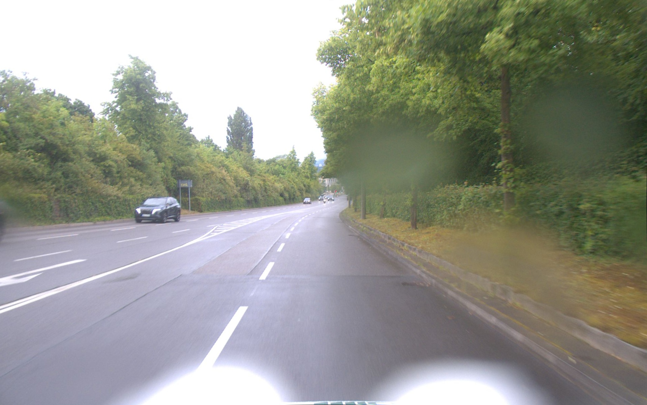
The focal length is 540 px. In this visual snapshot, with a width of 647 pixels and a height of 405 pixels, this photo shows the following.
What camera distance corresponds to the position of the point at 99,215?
1310 inches

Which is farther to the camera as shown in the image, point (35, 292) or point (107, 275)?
point (107, 275)

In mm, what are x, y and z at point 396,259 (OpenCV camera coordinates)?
(1812, 1521, 14532)

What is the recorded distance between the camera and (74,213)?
30.3 meters

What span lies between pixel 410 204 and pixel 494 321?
13.8 meters

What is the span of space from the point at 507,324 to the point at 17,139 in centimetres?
3001

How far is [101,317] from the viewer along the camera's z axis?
24.1ft

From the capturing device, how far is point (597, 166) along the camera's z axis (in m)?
15.5

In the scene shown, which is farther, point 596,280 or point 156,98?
point 156,98

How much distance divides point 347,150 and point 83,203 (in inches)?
675

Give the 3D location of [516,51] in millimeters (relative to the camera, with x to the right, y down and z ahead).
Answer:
(2609, -1945, 7549)

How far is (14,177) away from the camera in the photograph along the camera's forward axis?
1023 inches

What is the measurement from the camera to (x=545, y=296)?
686 cm

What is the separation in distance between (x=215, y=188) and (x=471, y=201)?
52208mm

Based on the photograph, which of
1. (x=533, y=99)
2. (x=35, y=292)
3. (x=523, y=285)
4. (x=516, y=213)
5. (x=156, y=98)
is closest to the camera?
(x=523, y=285)

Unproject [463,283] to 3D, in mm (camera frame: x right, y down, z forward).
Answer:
(2309, 1380, 9355)

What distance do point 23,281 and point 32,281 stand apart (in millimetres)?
254

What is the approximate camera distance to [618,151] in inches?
568

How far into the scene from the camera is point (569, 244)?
30.9 ft

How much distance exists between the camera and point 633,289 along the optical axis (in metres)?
6.37

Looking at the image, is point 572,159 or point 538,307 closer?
point 538,307

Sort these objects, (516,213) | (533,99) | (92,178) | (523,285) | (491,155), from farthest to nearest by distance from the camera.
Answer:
(92,178)
(491,155)
(533,99)
(516,213)
(523,285)

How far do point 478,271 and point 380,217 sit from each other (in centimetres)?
2143
